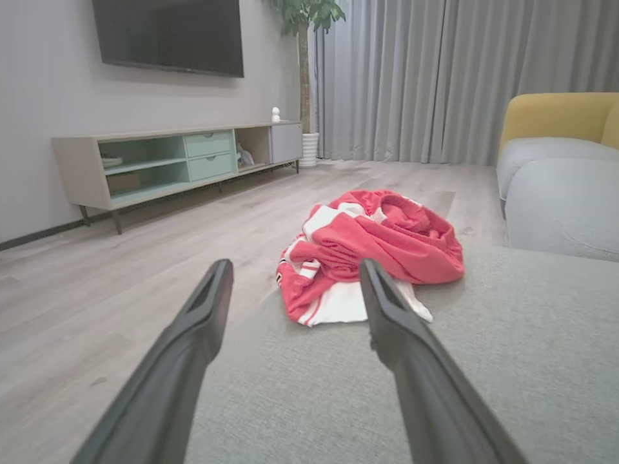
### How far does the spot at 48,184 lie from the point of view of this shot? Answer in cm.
163.0

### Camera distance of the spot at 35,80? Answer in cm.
150.7

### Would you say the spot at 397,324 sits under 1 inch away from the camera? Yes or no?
no

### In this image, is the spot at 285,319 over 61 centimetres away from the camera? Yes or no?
no

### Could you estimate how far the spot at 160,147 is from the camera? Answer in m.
2.046

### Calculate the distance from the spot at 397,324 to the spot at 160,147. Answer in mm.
2286

